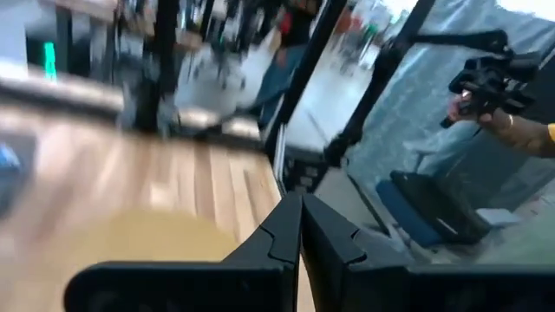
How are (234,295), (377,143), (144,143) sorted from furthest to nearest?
(377,143)
(144,143)
(234,295)

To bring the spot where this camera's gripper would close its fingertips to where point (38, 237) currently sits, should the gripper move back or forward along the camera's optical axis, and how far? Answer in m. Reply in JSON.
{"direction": "forward", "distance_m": 0.322}

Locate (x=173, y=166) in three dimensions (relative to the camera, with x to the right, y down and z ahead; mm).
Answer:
(-259, 21, 688)

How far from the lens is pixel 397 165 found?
8.079 ft

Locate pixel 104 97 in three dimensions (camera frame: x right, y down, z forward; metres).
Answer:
(-0.499, -0.173, 0.793)

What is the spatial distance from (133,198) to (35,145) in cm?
23.7

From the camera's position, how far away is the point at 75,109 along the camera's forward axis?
711 millimetres

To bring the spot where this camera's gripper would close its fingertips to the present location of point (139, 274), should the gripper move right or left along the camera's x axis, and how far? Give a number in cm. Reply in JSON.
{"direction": "left", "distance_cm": 2.7}

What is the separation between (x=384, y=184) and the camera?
186.3cm

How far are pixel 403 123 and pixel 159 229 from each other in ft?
8.162

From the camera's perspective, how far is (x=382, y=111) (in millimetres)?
2823

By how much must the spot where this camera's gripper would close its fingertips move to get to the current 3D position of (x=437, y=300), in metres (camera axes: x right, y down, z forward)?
(0.010, -0.001, -0.074)

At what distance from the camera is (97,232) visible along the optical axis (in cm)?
47.4

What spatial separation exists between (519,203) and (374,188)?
3.482 ft

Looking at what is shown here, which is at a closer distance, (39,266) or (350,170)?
(39,266)

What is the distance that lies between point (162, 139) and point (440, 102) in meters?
2.278

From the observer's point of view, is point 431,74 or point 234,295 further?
point 431,74

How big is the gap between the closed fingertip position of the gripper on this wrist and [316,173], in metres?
0.853

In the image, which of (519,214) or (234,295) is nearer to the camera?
(234,295)

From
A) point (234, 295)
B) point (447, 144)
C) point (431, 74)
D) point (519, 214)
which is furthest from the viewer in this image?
point (431, 74)

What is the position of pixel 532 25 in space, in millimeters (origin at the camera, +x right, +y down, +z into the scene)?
(1677, -879, 1843)

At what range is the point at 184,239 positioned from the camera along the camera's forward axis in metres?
0.529

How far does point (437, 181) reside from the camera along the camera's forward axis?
82.92 inches

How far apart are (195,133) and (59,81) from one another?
39.7 cm

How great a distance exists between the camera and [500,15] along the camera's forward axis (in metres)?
2.021

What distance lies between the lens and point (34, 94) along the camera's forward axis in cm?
68.8

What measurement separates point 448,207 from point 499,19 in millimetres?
1451
